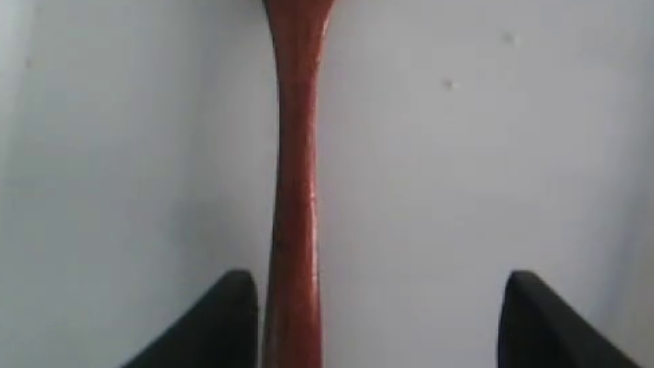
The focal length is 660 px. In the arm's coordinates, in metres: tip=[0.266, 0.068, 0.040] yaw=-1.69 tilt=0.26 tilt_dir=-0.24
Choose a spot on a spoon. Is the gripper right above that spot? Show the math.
Spoon: pixel (297, 192)
Where the gripper would land: (375, 254)
Offset right in the picture ≈ -0.019 m
Offset up in the picture ≈ 0.018 m
Picture right, in the arm's axes = (cos(yaw), sin(yaw)) = (cos(-1.69), sin(-1.69)) = (-0.119, -0.993)
Picture up, in the arm's axes = (-sin(yaw), cos(yaw)) = (0.993, -0.119)
Move = offset right * picture right + offset up * picture up = -0.019 * (-0.119, -0.993) + 0.018 * (0.993, -0.119) = (0.020, 0.017) m
Target = tip + move = (0.266, 0.068) + (0.020, 0.017) = (0.286, 0.085) m
Length of the move = sqrt(0.020^2 + 0.017^2) = 0.026 m
Lined up (within 0.02 m)? 0.026 >= 0.02, so no
